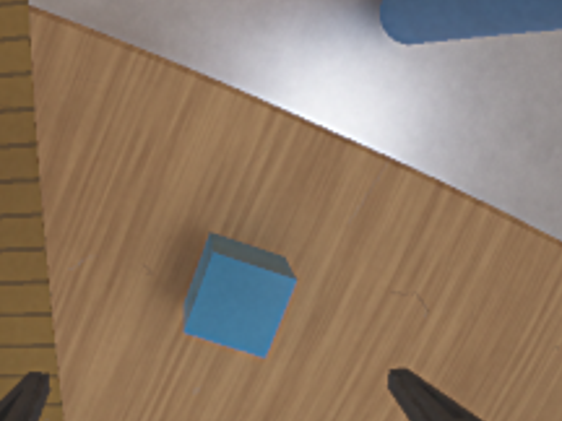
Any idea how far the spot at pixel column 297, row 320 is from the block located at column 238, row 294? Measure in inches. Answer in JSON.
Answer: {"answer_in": 1.5}
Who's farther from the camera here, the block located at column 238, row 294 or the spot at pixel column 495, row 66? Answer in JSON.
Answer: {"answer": "spot at pixel column 495, row 66"}
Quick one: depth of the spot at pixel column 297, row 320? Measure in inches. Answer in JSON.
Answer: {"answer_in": 8.6}
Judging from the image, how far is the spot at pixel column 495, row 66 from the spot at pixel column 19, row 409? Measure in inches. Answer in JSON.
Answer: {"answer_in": 40.9}
